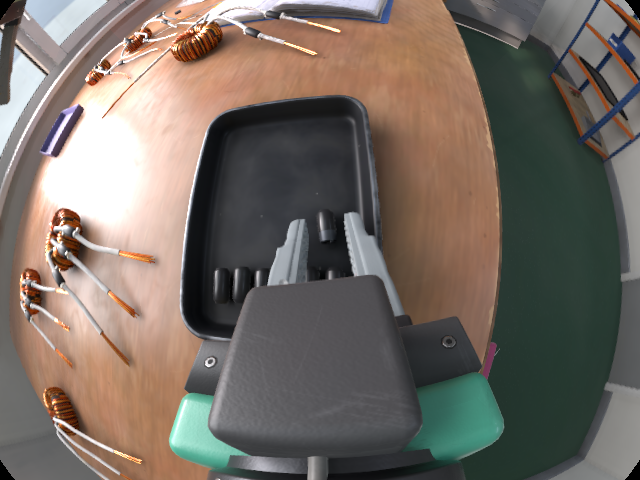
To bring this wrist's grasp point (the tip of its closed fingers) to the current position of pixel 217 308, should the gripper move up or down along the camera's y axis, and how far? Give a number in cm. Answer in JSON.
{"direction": "down", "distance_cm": 6.8}

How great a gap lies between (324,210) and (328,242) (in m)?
0.025

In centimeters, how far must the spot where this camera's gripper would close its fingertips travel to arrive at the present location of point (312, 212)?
2.9

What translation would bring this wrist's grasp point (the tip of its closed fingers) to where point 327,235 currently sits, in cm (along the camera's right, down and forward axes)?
(0.1, 0.6, 0.4)

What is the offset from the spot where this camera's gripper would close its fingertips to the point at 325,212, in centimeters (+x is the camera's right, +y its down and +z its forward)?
(0.0, -1.1, 0.8)

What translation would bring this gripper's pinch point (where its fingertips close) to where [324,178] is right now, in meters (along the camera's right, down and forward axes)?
(0.000, -0.043, 0.029)

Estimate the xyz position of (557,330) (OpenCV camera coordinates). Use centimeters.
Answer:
(128.0, 48.8, 72.2)

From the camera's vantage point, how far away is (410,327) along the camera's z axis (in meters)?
0.060

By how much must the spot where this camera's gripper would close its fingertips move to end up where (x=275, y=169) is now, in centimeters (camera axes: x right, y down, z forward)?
(-4.5, -5.5, 3.6)

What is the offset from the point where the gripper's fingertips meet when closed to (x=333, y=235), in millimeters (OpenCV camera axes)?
(6, 6, 6)

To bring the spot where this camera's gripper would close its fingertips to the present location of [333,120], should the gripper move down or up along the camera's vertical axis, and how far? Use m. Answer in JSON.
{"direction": "up", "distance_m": 0.109}

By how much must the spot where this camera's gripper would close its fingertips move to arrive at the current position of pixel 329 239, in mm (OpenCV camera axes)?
(3, 9, 4)

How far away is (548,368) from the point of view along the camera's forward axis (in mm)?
681

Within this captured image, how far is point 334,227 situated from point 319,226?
0.037 feet

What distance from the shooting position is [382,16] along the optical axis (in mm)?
267

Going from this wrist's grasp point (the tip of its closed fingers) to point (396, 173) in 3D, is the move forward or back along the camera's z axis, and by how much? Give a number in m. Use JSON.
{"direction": "forward", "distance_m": 0.027}

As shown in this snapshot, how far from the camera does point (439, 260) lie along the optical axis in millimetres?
175

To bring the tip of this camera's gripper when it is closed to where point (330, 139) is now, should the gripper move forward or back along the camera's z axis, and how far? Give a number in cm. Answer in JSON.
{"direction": "forward", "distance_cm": 3.8}

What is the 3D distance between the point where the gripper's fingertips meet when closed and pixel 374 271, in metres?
0.074

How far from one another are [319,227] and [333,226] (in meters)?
0.011
